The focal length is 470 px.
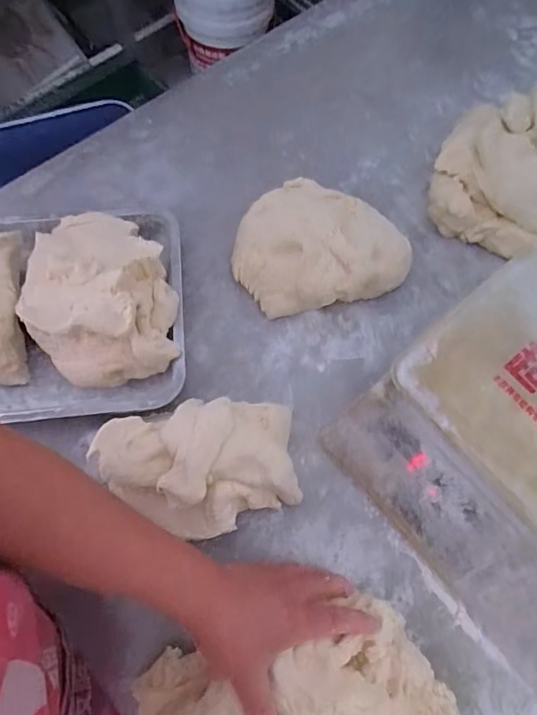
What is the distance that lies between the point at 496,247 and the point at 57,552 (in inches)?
23.17

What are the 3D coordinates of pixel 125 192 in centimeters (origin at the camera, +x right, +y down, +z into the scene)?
(-19.6, -22.7, 65.0)

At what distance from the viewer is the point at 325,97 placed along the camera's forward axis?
0.72 meters

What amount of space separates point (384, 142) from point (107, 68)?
1298 millimetres

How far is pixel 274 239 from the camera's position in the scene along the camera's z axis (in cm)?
55.9

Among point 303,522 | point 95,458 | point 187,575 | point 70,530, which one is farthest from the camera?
point 303,522

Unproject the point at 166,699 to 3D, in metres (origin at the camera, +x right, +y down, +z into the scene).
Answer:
(-0.085, 0.285, 0.401)

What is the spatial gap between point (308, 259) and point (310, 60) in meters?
0.42

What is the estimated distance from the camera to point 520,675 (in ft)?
1.48

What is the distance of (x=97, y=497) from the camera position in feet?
1.06

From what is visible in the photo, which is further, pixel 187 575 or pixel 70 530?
pixel 187 575

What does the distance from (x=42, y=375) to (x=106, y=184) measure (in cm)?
28.4

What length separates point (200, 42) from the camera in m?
1.57

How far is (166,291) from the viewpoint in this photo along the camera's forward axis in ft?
1.75

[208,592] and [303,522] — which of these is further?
[303,522]

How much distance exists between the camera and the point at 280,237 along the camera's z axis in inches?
21.91

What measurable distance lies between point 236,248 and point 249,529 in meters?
0.33

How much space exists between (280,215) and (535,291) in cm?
29.9

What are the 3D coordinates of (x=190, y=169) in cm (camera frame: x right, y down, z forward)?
(-11.1, -27.2, 67.6)

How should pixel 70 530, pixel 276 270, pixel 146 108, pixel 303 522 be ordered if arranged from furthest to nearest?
pixel 146 108 → pixel 276 270 → pixel 303 522 → pixel 70 530

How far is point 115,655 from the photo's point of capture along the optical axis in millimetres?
449

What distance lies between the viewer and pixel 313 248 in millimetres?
541

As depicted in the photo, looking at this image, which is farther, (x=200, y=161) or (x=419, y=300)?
(x=200, y=161)
